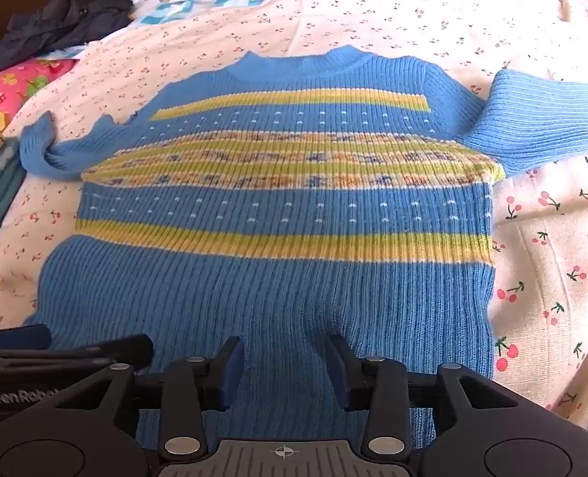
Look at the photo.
1. Is the point at <149, 180> or is the sweater at pixel <285, 226> the farther one from the camera?
point at <149, 180>
2. Determine whether the point at <232, 3> is positioned at a distance of less than 300mm from the camera.
No
3. Looking at this photo, what's the depth of the point at <184, 265>, in mm? Number only.
217
4. Which is farther from the spot the photo was taken from, the point at <385, 339> or the point at <476, 79>?
point at <476, 79>
5. The point at <492, 386> is how far from the camera, in mm? Number only.
71
